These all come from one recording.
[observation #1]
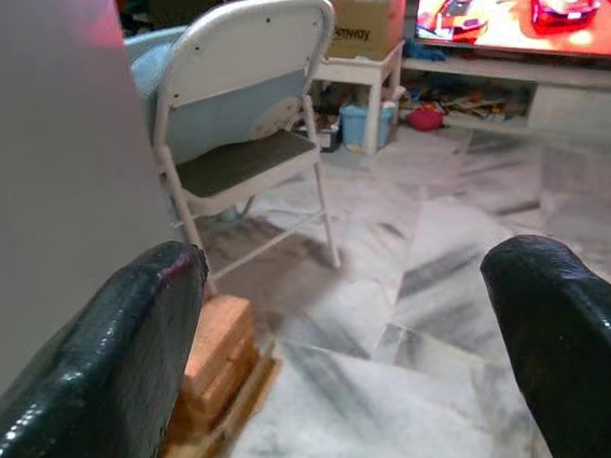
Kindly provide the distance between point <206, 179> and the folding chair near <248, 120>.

18.1 centimetres

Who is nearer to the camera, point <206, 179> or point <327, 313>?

point <206, 179>

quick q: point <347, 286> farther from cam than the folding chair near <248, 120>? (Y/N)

Y

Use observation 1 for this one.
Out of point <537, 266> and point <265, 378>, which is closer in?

point <537, 266>

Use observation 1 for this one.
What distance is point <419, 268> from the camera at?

128.9 centimetres

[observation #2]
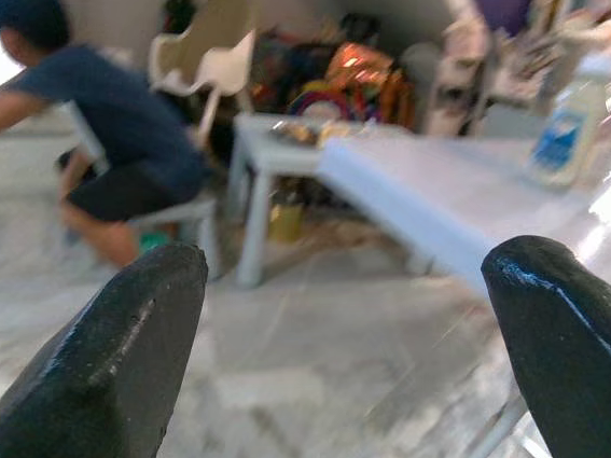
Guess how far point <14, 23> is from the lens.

97.7 centimetres

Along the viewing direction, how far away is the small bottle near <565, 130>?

45.6 centimetres

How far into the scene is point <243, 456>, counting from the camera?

93.2 centimetres

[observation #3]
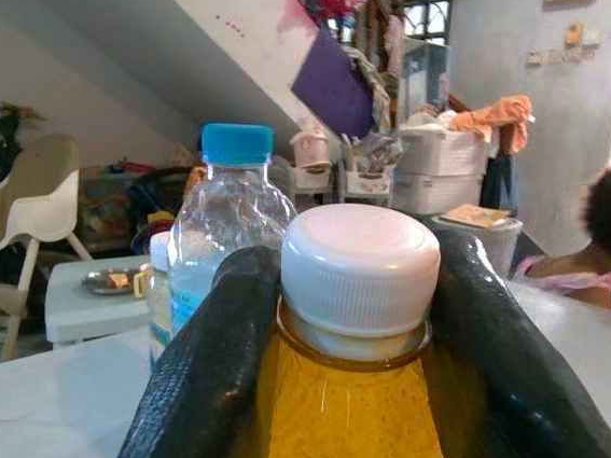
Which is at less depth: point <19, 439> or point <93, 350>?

point <19, 439>

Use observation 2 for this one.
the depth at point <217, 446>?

94.3 centimetres

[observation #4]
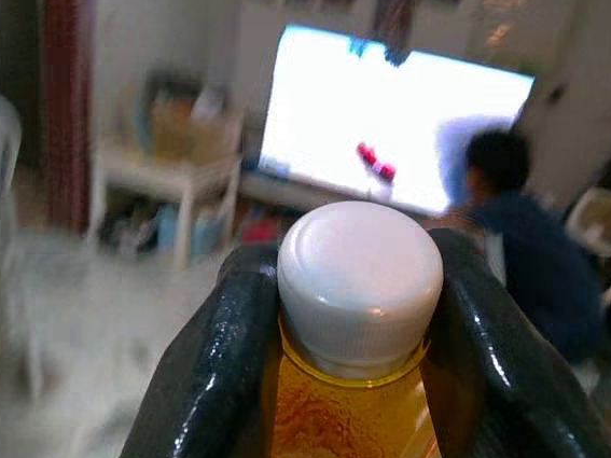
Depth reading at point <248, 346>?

6.1 centimetres

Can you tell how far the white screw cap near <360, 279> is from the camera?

6.8 centimetres

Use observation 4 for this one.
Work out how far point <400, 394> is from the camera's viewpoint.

7.9 centimetres

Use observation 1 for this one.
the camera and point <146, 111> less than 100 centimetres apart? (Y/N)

Y

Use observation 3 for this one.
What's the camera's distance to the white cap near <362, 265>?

6.7 centimetres

